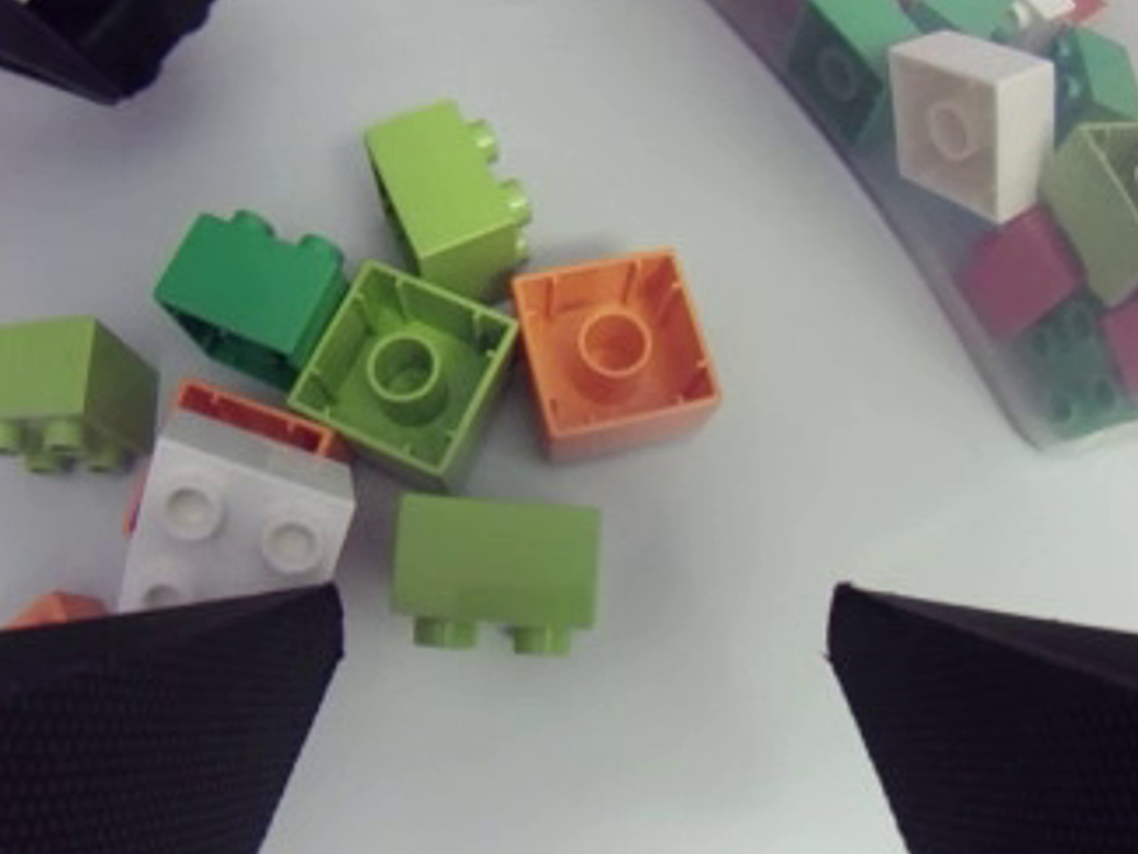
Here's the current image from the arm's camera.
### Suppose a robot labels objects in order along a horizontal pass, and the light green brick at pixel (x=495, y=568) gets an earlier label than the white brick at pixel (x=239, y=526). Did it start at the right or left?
right

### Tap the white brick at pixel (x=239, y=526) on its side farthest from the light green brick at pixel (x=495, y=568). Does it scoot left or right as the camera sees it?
right

